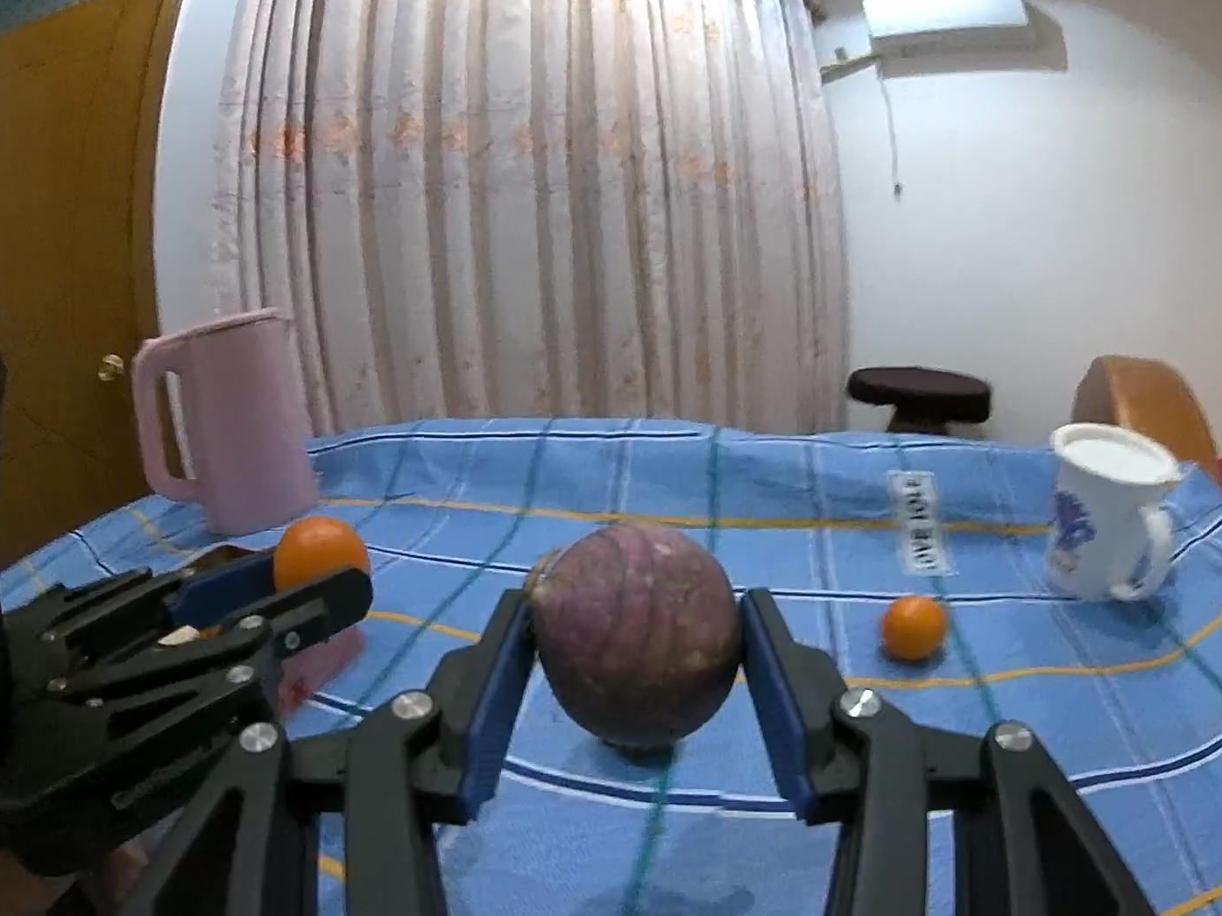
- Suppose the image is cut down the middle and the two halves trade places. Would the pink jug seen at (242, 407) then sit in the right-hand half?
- yes
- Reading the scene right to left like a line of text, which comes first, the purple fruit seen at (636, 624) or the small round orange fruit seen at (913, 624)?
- the small round orange fruit
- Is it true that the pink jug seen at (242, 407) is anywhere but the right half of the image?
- yes
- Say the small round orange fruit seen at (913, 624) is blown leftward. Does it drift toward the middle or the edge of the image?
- the middle
